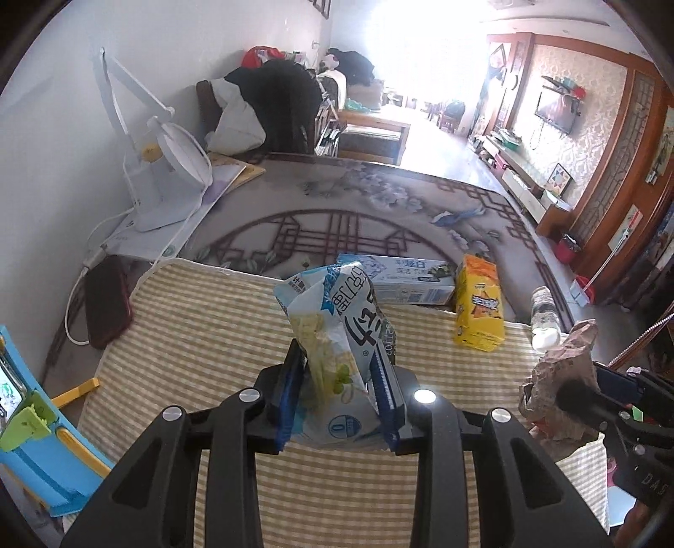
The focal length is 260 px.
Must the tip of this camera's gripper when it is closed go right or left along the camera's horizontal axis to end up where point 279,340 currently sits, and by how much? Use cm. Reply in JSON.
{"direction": "left", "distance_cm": 6.2}

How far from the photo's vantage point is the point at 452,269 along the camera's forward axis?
37.5cm

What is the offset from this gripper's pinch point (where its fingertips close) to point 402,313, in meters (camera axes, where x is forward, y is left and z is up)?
(0.180, -0.081, -0.002)

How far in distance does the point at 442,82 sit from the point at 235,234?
5.20 m

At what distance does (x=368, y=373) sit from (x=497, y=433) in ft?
0.19

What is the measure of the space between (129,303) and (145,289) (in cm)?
3.2

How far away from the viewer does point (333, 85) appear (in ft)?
4.76

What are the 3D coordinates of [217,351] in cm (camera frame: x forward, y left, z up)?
(25.3, 12.9, -7.3)

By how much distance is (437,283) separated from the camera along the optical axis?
0.30 m

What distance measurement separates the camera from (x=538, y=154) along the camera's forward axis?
7.107 ft

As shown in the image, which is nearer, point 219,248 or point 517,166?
point 219,248

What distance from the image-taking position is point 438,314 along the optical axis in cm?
31.4

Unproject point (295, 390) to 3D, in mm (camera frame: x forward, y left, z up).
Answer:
(89, 15, -39)

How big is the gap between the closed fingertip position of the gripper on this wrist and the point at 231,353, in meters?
0.17

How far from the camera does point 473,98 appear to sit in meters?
3.30

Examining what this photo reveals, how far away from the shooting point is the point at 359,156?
1.84m

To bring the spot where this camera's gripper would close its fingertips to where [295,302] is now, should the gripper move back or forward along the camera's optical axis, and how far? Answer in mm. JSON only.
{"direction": "back", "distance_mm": 25}

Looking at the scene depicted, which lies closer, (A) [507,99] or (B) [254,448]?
(B) [254,448]

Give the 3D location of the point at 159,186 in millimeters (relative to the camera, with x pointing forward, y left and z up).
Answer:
(361, 317, 174)

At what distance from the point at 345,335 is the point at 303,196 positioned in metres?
0.41

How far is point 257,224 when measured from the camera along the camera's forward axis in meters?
0.40

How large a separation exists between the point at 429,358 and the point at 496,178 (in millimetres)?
3420

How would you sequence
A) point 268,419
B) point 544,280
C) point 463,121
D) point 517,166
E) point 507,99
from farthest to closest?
point 463,121 → point 507,99 → point 517,166 → point 544,280 → point 268,419

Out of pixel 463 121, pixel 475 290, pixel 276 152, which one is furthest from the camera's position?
pixel 463 121

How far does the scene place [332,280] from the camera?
10.8 cm

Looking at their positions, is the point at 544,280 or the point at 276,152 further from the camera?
the point at 276,152

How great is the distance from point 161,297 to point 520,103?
4335 mm
